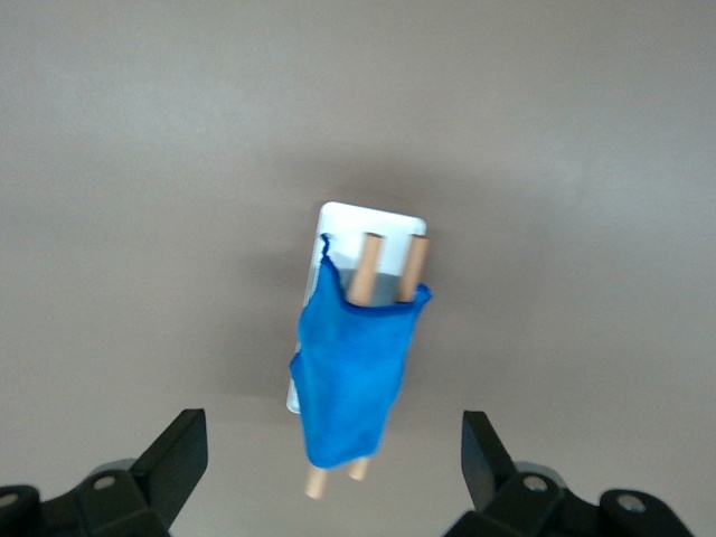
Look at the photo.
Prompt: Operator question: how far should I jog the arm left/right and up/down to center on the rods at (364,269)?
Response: Right 1.2 cm, up 5.1 cm

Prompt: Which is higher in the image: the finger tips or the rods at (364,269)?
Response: The rods at (364,269)

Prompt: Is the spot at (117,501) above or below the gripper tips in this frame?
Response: Below

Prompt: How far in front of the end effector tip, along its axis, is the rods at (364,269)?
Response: 16.1 cm

